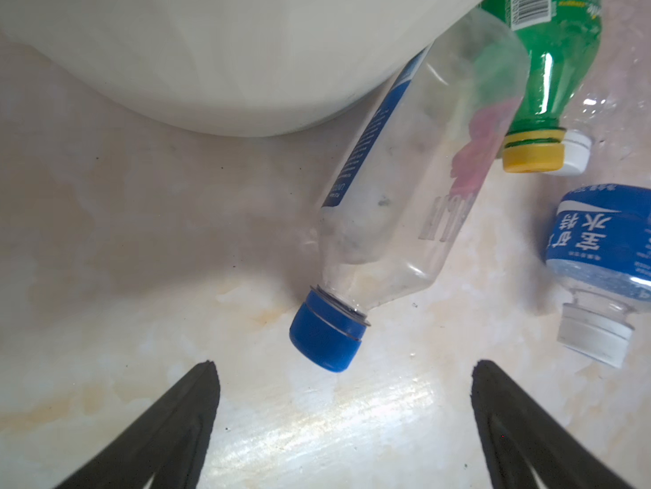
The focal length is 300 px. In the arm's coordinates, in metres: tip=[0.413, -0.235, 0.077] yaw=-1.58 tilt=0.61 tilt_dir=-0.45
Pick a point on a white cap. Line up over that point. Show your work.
White cap: pixel (591, 333)
Spot straight below the gripper: (327, 362)
Gap right in the image: about 0.152 m
Gap up in the image: about -0.008 m (measured parallel to the ground, though from here the point appears above the landing spot)
Image right, in the arm's axes = (cos(yaw), sin(yaw)) = (cos(-1.58), sin(-1.58)) = (-0.009, -1.000)
Image up, in the arm's axes = (-sin(yaw), cos(yaw)) = (1.000, -0.009)
Move = gap right * image right + gap up * image up = 0.152 * (-0.009, -1.000) + (-0.008) * (1.000, -0.009) = (-0.009, -0.152) m
Target = tip + move = (0.413, -0.235) + (-0.009, -0.152) = (0.404, -0.387) m
Distance to move = sqrt((-0.009)^2 + (-0.152)^2) = 0.152 m
Lined up to begin with (within 0.02 m)? 0.152 >= 0.02, so no
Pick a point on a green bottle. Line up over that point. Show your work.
Green bottle: pixel (546, 2)
Spot straight below the gripper: (327, 362)
Gap right in the image: about 0.105 m
Gap up in the image: about 0.147 m
Image right, in the arm's axes = (cos(yaw), sin(yaw)) = (cos(-1.58), sin(-1.58)) = (-0.009, -1.000)
Image up, in the arm's axes = (-sin(yaw), cos(yaw)) = (1.000, -0.009)
Move = gap right * image right + gap up * image up = 0.105 * (-0.009, -1.000) + 0.147 * (1.000, -0.009) = (0.146, -0.106) m
Target = tip + move = (0.413, -0.235) + (0.146, -0.106) = (0.559, -0.341) m
Distance to move = sqrt(0.146^2 + (-0.106)^2) = 0.180 m
Lined up to begin with (within 0.02 m)? 0.180 >= 0.02, so no
